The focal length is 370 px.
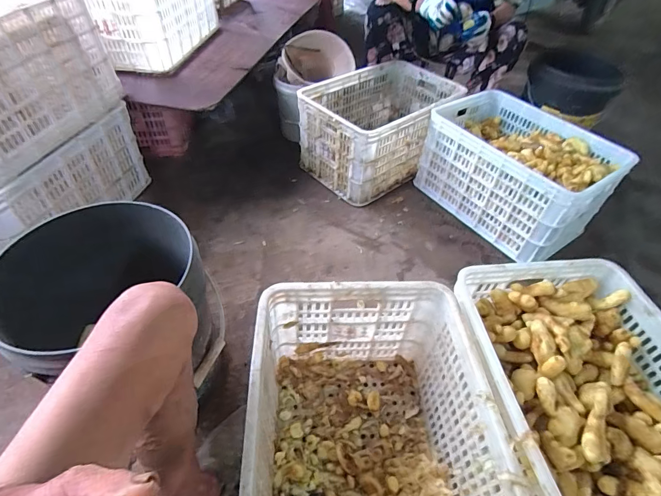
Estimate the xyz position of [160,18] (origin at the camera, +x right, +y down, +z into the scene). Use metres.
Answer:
(-0.538, -0.723, 1.168)

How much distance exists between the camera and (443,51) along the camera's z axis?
159.7 centimetres

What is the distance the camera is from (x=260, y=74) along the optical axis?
2089mm

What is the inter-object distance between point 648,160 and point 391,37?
122.7 centimetres

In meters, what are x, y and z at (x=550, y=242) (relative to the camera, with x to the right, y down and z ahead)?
(0.646, -0.017, 1.085)

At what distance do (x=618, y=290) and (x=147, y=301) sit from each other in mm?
854

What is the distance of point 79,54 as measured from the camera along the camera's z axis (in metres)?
1.004

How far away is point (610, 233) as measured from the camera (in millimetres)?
1252

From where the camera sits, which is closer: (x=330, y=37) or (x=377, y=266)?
(x=377, y=266)

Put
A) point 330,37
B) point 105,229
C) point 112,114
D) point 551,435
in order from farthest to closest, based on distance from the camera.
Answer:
point 330,37, point 112,114, point 105,229, point 551,435

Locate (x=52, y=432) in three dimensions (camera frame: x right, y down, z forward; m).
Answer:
(-0.273, 0.181, 0.364)

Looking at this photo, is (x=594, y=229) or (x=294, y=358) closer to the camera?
(x=294, y=358)

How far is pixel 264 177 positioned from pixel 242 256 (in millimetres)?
405

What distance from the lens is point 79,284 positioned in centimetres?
67.7

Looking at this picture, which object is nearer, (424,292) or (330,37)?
(424,292)

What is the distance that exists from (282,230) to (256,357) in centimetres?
66.7

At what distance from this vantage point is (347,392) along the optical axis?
831 mm

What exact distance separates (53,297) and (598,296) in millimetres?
1056

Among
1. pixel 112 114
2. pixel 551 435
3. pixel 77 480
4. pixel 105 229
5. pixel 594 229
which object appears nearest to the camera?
pixel 77 480

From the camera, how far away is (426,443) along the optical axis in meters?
0.758

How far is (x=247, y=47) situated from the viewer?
1.452 m

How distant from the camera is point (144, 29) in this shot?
119.4 centimetres

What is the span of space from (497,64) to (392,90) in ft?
1.370
